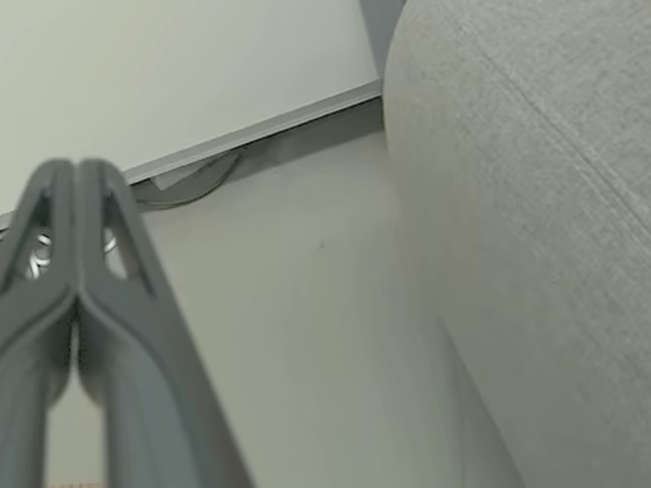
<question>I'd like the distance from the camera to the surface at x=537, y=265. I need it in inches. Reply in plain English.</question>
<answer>That's 13.2 inches.</answer>
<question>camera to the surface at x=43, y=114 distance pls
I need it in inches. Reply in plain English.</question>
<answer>About 29.0 inches from the camera.</answer>
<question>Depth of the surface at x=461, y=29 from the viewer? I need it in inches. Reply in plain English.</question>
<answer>It's roughly 16.2 inches from the lens.</answer>
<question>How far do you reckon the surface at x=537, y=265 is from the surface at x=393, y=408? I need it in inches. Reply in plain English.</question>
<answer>I'd say 13.5 inches.</answer>
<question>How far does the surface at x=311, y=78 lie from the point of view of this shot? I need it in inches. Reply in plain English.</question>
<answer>31.6 inches, roughly.</answer>
